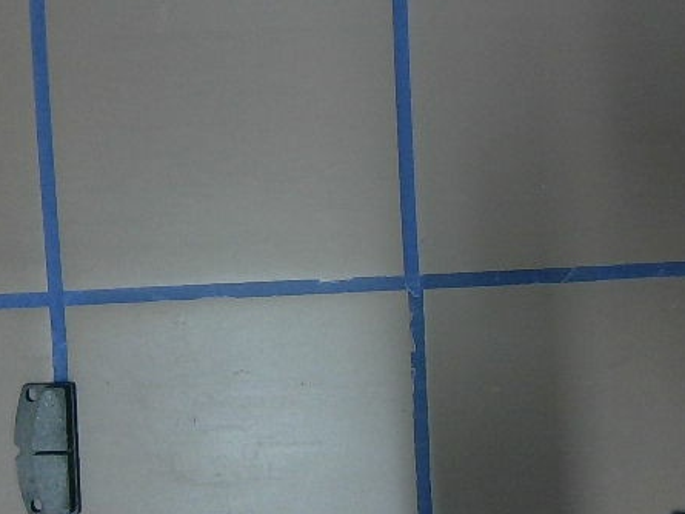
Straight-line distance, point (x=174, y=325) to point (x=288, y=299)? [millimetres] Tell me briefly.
~79 millimetres
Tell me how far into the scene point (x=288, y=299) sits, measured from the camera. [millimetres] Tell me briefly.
Around 483 millimetres.
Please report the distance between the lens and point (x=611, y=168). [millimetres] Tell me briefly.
I'd estimate 457 millimetres.
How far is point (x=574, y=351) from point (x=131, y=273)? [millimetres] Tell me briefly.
Around 300 millimetres.
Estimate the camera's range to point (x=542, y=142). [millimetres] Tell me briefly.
I'd say 460 millimetres.
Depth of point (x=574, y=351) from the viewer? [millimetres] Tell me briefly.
471 millimetres or so.
